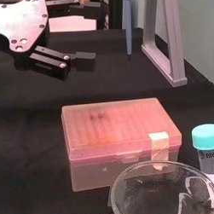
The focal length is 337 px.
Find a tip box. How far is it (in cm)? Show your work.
Position in the image: (116, 132)
Edge pixels: (65, 149), (179, 131)
Apparent size = √((179 − 65)² + (149 − 131)²) = 115 px
Real size ≈ 12.0 cm
Depth = focal length × real size ÷ apparent size = 337 × 12.0 ÷ 115 = 35.2 cm
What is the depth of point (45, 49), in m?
0.310
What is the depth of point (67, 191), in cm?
34.0
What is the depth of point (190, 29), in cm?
118.9
